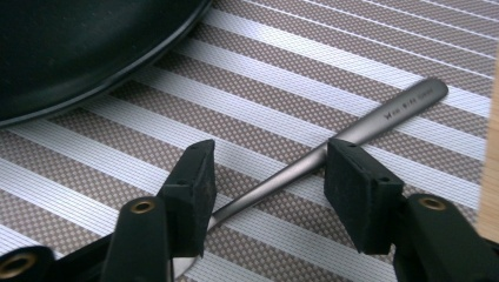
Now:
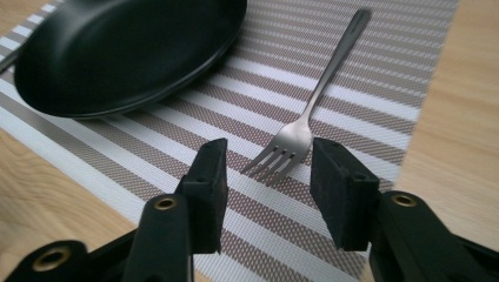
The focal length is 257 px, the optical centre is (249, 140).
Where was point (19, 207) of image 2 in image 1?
out of view
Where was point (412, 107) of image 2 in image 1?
[480, 95]
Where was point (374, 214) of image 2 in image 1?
on the gripper
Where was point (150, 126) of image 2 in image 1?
[91, 133]
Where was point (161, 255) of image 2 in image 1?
on the gripper
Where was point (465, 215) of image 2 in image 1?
out of view
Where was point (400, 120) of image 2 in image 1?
[468, 115]
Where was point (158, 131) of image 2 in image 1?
[108, 142]
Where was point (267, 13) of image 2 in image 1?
out of view
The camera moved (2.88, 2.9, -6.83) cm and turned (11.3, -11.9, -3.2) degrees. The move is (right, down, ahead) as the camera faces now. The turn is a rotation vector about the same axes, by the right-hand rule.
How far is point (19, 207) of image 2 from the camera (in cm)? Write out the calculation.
In image 1: out of view, so can't triangulate
Estimated depth ≈ 18.0 cm
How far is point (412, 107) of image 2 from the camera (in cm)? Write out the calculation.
In image 1: (480, 95)
Lens distortion: small
With the camera's turn undone = (480, 95) rotated by (-11.3, 11.9, 3.2) degrees = (598, 159)
Disparity in x = 598 - 412 = 186 px
Pixels from centre = 598 - 249 = 349 px
Depth = (focal length · move right - pixels from centre · move ahead) / disparity = (257 · 2.88 - 349 · (-6.83)) / 186 = (740.16 - (-2383.67)) / 186 = 3123.83 / 186 = 16.8 cm
